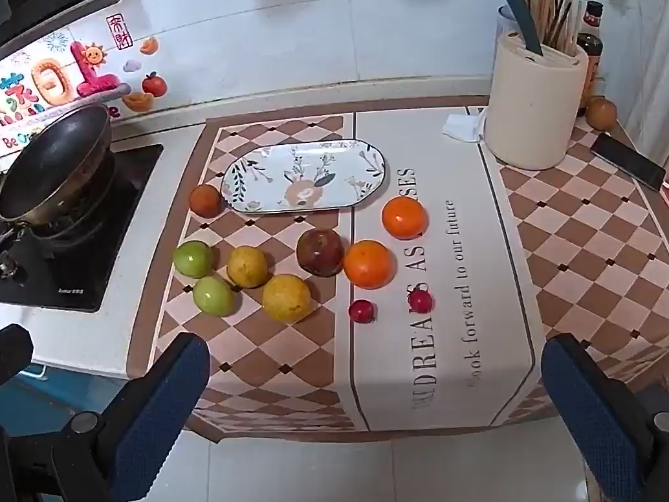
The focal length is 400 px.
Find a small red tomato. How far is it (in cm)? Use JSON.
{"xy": [361, 312], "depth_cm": 49.1}
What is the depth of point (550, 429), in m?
1.047
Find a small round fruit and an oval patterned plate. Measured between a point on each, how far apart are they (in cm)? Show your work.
Small round fruit: pixel (192, 259), depth ≈ 53.5 cm
Oval patterned plate: pixel (318, 174), depth ≈ 66.8 cm
Gap across the image ≈ 21.6 cm
Depth gap = 66.8 - 53.5 = 13.3 cm
Distance = √(gap across the image² + depth gap²) = √(21.6² + 13.3²) = 25.4 cm
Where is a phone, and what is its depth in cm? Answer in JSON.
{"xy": [613, 151], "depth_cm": 65.8}
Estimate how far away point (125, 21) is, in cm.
60.7
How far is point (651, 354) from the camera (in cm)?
47.7
